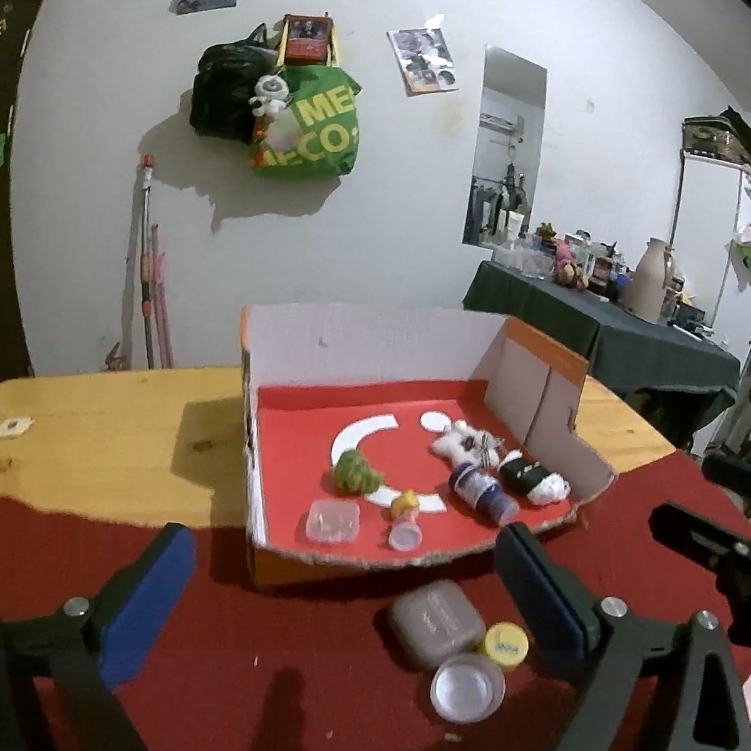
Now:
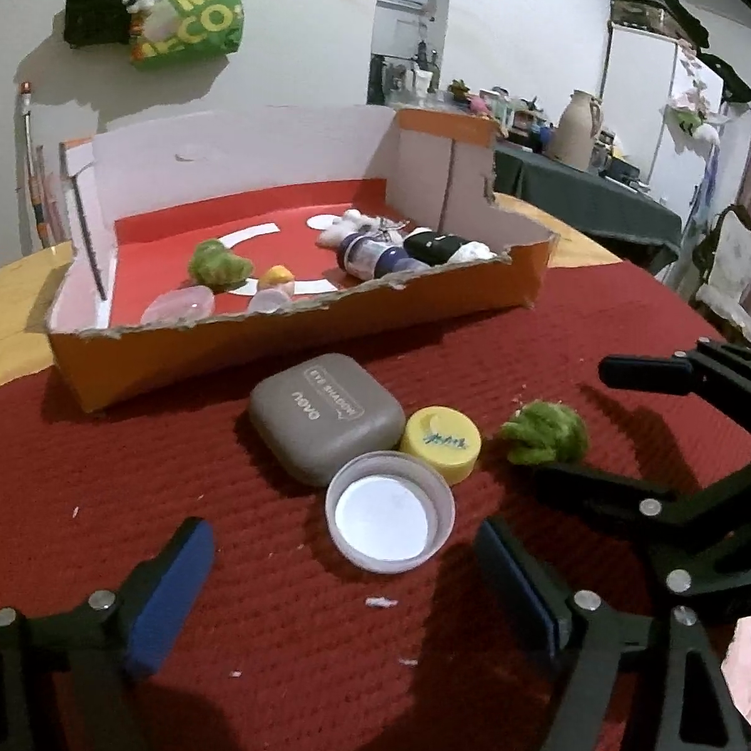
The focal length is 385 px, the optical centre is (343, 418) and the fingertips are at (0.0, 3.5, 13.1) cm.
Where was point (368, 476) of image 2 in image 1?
[457, 665]
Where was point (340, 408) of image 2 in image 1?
[448, 626]
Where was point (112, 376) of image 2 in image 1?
[287, 573]
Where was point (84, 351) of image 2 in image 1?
[278, 562]
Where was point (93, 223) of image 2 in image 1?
[249, 397]
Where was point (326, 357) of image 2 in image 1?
[442, 584]
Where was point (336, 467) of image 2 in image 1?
[441, 661]
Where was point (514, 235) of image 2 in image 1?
[584, 469]
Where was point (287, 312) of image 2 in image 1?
[426, 564]
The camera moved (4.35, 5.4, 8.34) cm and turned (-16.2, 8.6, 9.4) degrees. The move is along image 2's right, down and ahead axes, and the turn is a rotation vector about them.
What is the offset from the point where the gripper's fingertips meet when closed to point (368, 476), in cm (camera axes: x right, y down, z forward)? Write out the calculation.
In image 1: (457, 665)
Lens distortion: too large to triangulate
Estimated depth ≈ 13.5 cm
Right of the camera = (x - centre x) * depth / focal length = (368 - 343) * 13.5 / 385 = 0.9 cm
Down from the camera = (y - centre y) * depth / focal length = (476 - 418) * 13.5 / 385 = 2.0 cm
From the fingertips = (right, down, depth) - fingertips = (0.9, 2.0, 13.5) - (0.0, 3.5, 13.1) = (0.9, -1.5, 0.4) cm
Between the fingers? maybe
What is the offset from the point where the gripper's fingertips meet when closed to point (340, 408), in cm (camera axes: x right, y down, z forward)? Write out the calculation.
In image 1: (448, 626)
Lens distortion: too large to triangulate
Estimated depth ≈ 13.7 cm
Right of the camera = (x - centre x) * depth / focal length = (340 - 343) * 13.7 / 385 = -0.1 cm
Down from the camera = (y - centre y) * depth / focal length = (408 - 418) * 13.7 / 385 = -0.4 cm
From the fingertips = (right, down, depth) - fingertips = (-0.1, -0.4, 13.7) - (0.0, 3.5, 13.1) = (-0.1, -3.9, 0.6) cm
Between the fingers? no
